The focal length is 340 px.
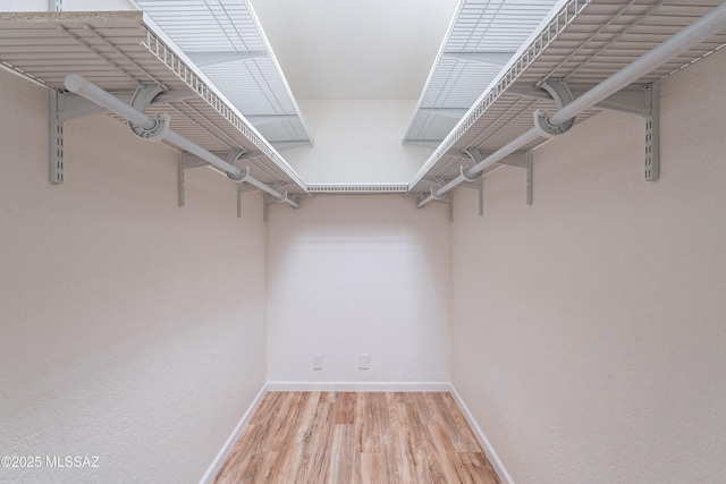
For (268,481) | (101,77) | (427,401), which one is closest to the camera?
(101,77)

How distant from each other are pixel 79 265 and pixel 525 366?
184 centimetres

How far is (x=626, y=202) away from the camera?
1047mm

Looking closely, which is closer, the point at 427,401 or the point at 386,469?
the point at 386,469

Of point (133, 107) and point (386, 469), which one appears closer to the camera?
point (133, 107)

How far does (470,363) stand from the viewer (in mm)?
2559

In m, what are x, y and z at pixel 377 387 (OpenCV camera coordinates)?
(0.13, 1.31, 3.10)

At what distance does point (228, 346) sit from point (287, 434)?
0.80 meters

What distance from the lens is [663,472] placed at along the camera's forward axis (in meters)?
0.90

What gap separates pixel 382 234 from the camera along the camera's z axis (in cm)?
311

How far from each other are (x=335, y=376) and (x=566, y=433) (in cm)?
213

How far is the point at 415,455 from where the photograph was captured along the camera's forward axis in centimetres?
218

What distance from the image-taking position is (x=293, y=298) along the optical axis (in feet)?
10.2

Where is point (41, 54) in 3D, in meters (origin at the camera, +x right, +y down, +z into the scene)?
(-0.72, -0.42, 0.77)

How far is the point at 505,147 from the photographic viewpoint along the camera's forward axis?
137 centimetres

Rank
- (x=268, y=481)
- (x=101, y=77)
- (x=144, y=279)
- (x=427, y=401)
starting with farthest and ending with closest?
1. (x=427, y=401)
2. (x=268, y=481)
3. (x=144, y=279)
4. (x=101, y=77)

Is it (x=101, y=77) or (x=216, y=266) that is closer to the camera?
(x=101, y=77)

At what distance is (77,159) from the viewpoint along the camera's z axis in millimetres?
1054

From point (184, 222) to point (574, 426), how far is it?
1.85 m

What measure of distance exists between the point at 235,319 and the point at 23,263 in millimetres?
1507

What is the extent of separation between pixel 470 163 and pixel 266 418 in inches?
92.4

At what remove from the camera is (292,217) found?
3096 millimetres

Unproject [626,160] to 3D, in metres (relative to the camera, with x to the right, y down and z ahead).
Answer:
(0.81, -0.25, 1.05)
